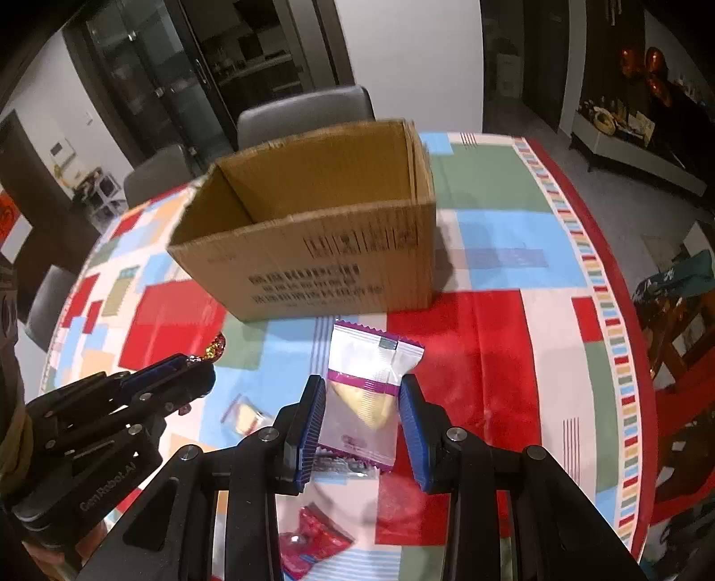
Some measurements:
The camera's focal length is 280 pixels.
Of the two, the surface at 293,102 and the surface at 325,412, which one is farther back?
The surface at 293,102

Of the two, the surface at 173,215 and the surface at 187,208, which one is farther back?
The surface at 173,215

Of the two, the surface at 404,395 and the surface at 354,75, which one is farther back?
The surface at 354,75

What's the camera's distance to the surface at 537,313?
0.265 meters

